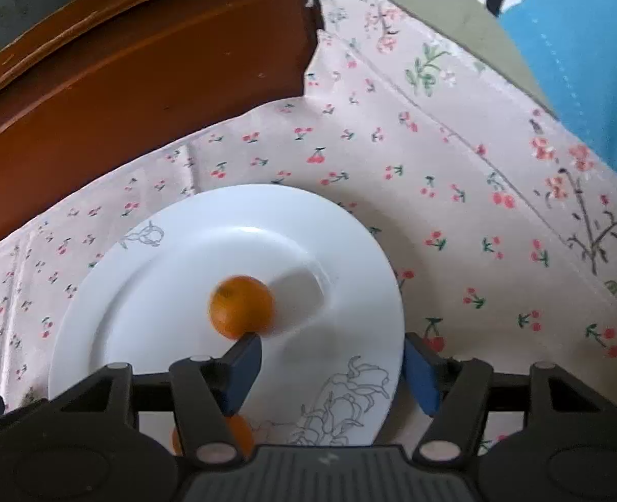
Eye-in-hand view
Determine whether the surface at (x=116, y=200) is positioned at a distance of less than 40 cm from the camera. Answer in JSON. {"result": true}
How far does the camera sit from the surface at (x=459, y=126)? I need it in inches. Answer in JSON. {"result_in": 6.5}
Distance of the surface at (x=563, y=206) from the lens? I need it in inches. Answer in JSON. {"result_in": 4.6}
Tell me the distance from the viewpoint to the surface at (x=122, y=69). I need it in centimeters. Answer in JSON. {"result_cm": 26.4}
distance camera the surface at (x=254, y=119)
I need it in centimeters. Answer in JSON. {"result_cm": 31.1}
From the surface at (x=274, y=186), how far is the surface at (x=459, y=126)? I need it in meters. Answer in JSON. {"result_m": 0.116}
